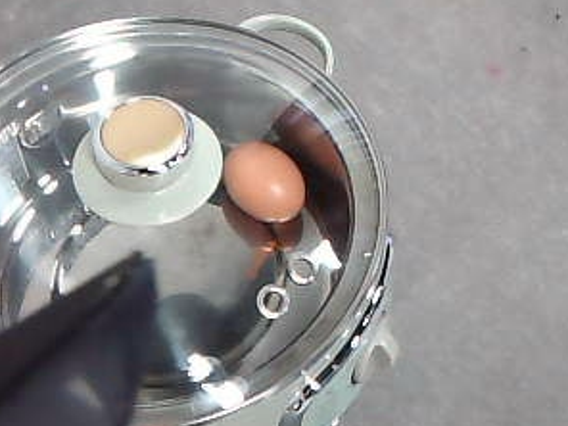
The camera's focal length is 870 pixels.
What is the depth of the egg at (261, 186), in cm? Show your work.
Real size ~ 4.2 cm
Opposite edges: (247, 211), (282, 152)
Apparent size = sqrt((282 - 247)**2 + (211 - 152)**2) = 69 px
Distance = focal length * real size / apparent size = 870 * 4.2 / 69 = 53.0 cm
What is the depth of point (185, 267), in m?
0.555
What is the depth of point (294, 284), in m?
0.506
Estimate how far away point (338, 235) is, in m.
0.491
